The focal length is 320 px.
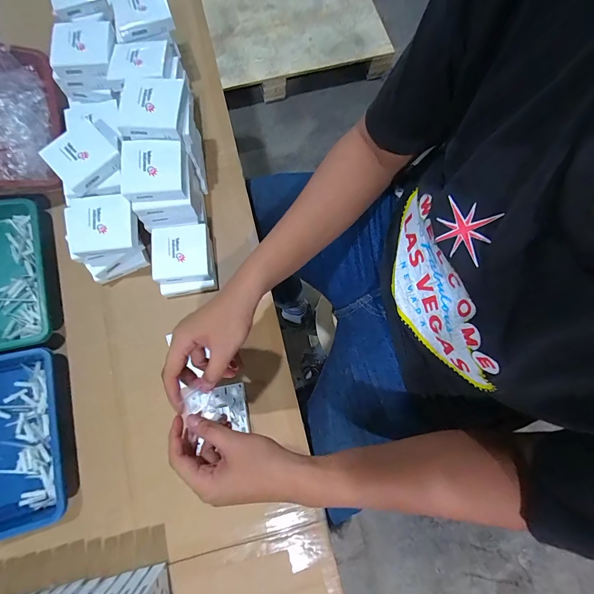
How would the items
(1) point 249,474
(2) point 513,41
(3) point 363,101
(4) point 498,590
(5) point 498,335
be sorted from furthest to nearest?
1. (3) point 363,101
2. (4) point 498,590
3. (1) point 249,474
4. (5) point 498,335
5. (2) point 513,41

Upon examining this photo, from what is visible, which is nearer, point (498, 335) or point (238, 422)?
point (498, 335)

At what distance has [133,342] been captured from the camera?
530 mm

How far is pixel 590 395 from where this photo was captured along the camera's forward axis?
0.776ft

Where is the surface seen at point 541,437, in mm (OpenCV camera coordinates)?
(261, 150, 340)

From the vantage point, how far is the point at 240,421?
478 mm

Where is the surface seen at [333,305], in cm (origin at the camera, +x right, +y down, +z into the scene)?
(5.9, 1.3, 51.3)

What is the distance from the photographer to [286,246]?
1.245 feet

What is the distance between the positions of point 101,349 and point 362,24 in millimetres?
1782

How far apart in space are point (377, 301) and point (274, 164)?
114.3 centimetres

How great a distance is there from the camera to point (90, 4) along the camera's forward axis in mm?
534

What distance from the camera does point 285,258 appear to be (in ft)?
1.263

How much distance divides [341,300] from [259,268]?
17.7cm

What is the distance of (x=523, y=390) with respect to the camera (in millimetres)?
295

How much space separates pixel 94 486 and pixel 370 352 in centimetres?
45.3

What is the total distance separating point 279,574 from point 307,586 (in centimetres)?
4.3

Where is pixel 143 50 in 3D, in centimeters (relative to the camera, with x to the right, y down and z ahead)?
(-23.8, -38.1, 49.2)

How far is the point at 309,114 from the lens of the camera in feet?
4.688

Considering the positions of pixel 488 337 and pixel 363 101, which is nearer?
pixel 488 337

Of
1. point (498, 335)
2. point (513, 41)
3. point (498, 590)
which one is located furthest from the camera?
point (498, 590)

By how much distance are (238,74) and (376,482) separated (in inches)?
59.73

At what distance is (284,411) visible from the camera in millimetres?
490

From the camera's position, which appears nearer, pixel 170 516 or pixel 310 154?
pixel 170 516
